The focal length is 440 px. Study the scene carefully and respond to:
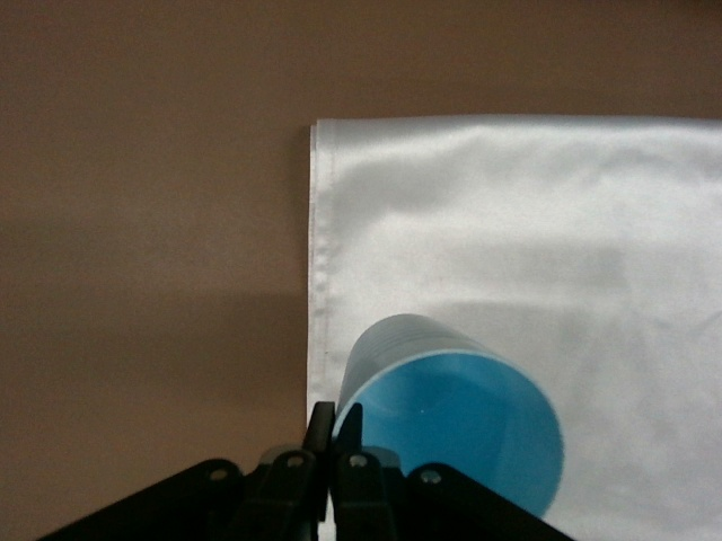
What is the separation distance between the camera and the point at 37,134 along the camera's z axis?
293 millimetres

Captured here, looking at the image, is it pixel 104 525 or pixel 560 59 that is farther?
pixel 560 59

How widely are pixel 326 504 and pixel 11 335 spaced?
286mm

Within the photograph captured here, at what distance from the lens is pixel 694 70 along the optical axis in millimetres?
295

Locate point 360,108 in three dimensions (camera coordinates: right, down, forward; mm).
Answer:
(-3, -112, 294)

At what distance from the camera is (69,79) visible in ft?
0.956

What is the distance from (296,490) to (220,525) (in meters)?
0.023

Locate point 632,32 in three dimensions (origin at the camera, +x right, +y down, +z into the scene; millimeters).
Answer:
(182, -165, 294)

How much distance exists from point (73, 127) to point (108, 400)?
0.188 metres

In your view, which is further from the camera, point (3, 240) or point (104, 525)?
point (3, 240)

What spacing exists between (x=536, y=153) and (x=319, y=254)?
0.157 metres

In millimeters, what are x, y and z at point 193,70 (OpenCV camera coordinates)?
(-115, -138, 292)

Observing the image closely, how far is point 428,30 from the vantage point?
0.293m

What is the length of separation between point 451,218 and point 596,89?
134mm

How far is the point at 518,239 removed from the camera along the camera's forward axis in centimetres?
29.4

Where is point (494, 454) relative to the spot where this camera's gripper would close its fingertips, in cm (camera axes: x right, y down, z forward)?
(6.4, 1.1, 1.4)

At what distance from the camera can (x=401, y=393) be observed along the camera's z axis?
229mm

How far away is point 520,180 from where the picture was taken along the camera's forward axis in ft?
0.948

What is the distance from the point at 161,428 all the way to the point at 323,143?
0.224m

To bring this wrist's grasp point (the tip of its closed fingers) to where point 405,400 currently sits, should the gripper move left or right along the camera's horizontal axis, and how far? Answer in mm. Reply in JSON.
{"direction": "right", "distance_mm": 32}

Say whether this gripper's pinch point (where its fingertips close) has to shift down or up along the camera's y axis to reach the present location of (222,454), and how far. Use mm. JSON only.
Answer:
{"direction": "down", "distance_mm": 63}

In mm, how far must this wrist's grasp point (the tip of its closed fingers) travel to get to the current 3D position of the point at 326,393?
138

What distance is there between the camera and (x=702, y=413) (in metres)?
0.303

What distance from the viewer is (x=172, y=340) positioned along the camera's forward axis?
300mm
